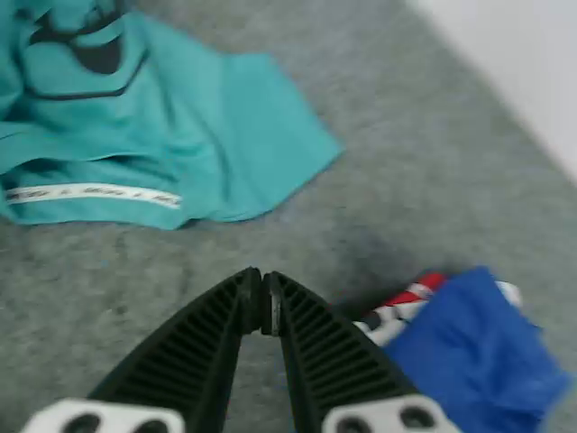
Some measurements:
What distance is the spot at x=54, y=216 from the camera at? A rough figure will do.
11 inches or so.
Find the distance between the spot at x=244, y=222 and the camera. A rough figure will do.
About 13 inches from the camera.
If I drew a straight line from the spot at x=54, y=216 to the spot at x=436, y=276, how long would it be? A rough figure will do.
Just about 12 inches.
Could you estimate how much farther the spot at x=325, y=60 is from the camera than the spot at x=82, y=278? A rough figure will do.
Close to 4 inches.
